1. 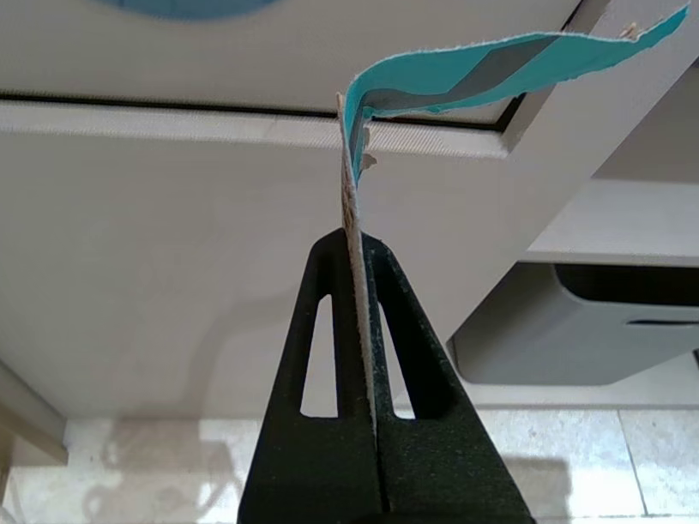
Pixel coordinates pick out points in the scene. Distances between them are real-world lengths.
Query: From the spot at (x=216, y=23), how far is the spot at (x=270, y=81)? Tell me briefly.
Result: Best guess: 37 mm.
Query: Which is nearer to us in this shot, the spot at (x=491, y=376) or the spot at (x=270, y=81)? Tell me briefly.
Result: The spot at (x=270, y=81) is closer to the camera.
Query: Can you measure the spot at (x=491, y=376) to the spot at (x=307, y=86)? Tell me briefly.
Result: About 587 mm, straight-line.
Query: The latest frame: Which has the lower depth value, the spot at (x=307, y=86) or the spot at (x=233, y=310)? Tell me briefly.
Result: Closer: the spot at (x=307, y=86)
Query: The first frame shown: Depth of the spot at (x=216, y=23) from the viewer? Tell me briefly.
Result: 214 mm, roughly.
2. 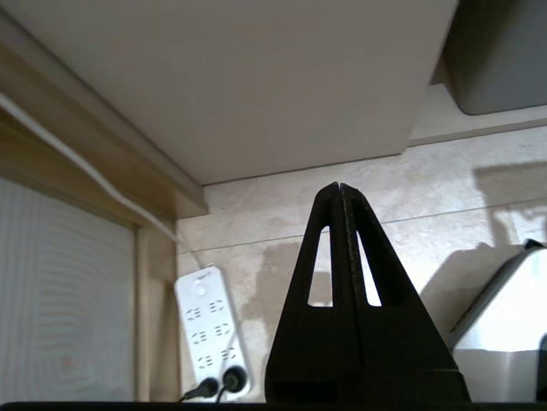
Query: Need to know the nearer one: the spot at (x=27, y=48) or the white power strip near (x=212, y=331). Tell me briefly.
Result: The spot at (x=27, y=48) is closest.
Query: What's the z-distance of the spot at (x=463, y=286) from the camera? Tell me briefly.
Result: Around 638 mm.
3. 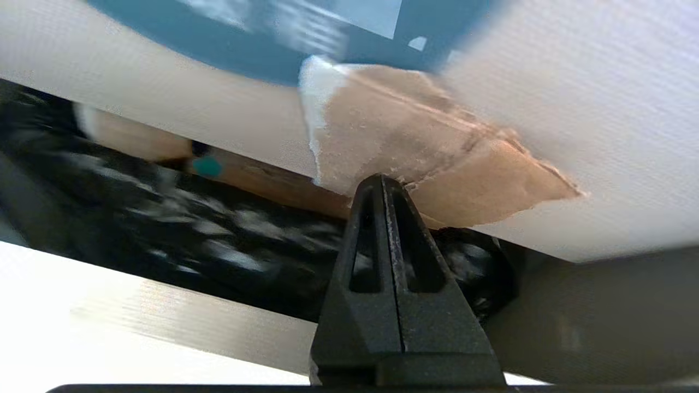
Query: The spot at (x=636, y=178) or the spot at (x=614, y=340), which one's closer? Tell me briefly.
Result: Pretty sure it's the spot at (x=636, y=178).
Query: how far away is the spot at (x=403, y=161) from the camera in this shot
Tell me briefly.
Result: About 136 mm.
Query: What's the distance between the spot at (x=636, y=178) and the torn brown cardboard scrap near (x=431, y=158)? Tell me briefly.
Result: 78 mm
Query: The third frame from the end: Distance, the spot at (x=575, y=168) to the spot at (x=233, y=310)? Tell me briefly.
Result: Close to 251 mm.
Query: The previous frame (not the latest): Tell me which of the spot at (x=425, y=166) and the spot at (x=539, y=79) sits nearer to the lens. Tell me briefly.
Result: Looks like the spot at (x=539, y=79).
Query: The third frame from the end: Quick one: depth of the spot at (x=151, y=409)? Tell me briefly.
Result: The depth is 662 mm.
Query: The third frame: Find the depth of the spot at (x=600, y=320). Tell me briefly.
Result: About 176 mm.
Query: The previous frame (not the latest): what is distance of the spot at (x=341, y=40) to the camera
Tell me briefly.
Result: Maybe 399 mm.
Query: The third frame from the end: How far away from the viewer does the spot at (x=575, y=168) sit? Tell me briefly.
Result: Roughly 299 mm.
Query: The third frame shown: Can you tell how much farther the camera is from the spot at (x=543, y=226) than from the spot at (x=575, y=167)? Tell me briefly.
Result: The spot at (x=543, y=226) is 34 mm farther back.
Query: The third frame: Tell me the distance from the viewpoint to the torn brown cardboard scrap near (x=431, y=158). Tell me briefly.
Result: The depth is 132 mm.
